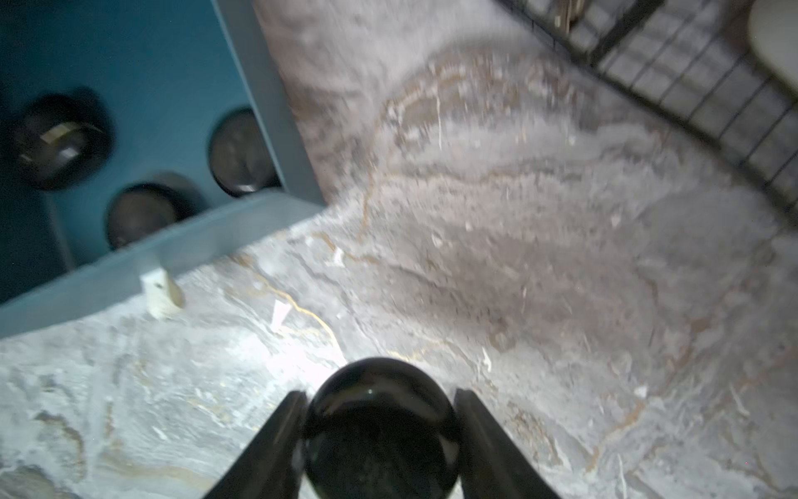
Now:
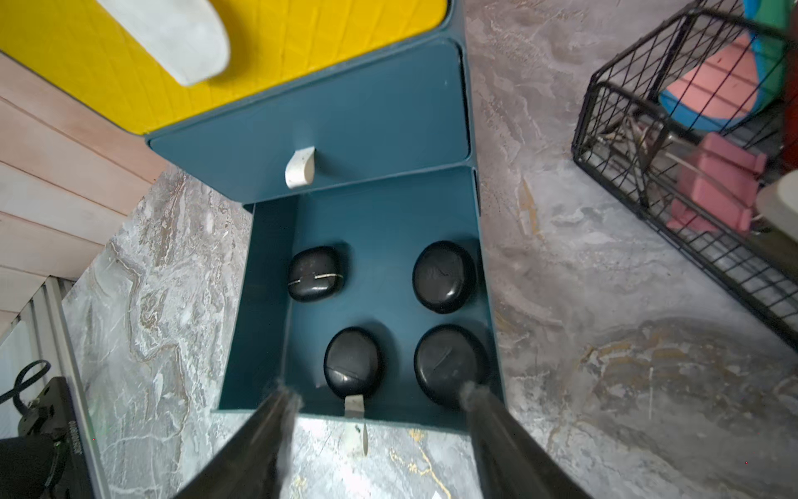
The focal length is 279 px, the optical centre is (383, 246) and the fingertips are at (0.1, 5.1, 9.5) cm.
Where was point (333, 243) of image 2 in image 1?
[67, 89]
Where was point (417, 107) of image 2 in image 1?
out of view
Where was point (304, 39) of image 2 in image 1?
out of view
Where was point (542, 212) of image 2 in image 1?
out of view
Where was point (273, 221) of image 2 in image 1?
out of view
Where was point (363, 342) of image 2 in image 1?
[150, 200]
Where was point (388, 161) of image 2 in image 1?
out of view
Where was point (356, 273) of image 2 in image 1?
[122, 125]
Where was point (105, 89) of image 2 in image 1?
out of view
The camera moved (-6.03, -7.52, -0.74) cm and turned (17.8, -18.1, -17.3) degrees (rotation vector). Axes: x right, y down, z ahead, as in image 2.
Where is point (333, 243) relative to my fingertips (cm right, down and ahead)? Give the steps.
In image 1: (67, 89)
Lens distortion: small
Corrected for the turn = (67, 89) rotated by (-17.8, 18.1, 17.3) degrees = (270, 161)
Parallax in y = 161 - 243 = -82 px
Pixels from centre = 161 - 246 = -85 px
Depth = (focal length · move down - pixels from centre · move ahead) / parallax = (279 · (-7.52) - (-85) · (-0.74)) / (-82) = (-2098.08 - 62.9) / (-82) = -2160.98 / (-82) = 26.4 cm
Right of the camera = (x - centre x) · depth / focal length = (333 - 383) · 26.4 / 279 = -4.7 cm
Down from the camera = (y - centre y) · depth / focal length = (243 - 246) · 26.4 / 279 = -0.3 cm
Offset = (right, down, depth) - fingertips = (-4.7, -0.3, 26.4) - (0.1, 5.1, 9.5) = (-4.8, -5.4, 16.9) cm
Would the fingertips close on that exact spot? no
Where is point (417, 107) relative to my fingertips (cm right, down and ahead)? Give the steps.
In image 1: out of view, so can't triangulate
Depth by eye ≈ 12.9 cm
Right of the camera ≈ 1.6 cm
Down from the camera ≈ -6.0 cm
Offset = (right, down, depth) - fingertips = (1.6, -6.0, 12.9) - (0.1, 5.1, 9.5) = (1.5, -11.1, 3.4) cm
Would the fingertips close on that exact spot? no
